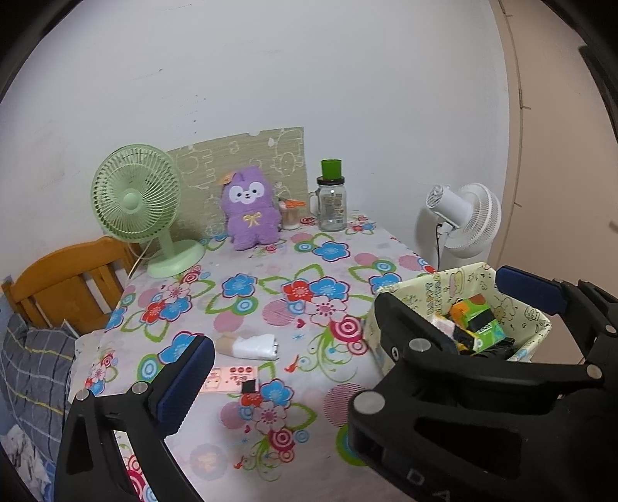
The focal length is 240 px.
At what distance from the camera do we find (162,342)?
0.330 meters

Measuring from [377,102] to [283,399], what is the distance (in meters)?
0.800

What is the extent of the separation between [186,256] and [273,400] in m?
0.433

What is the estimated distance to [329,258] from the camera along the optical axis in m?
0.510

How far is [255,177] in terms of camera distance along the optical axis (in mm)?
586

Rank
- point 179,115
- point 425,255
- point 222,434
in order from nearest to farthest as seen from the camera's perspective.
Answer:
point 222,434
point 179,115
point 425,255

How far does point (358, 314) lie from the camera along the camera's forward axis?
1.196 ft

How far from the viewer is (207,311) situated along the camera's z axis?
0.393m

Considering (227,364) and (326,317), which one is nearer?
(227,364)

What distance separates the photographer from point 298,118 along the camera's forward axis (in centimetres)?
57.2

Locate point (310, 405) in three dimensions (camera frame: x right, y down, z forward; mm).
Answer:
(-1, 157, 244)

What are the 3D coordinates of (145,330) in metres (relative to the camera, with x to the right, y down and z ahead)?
(-0.306, 0.111, 0.351)

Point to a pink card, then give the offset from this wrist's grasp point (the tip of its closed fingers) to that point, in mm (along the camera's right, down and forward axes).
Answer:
(232, 380), offset (-100, 106, 136)

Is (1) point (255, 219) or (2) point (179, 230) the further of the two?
(2) point (179, 230)

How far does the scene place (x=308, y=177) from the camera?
67.6cm

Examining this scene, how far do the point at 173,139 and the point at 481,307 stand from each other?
2.483 ft

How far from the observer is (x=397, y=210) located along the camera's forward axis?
0.820 metres

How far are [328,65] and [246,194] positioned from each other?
1.494 feet
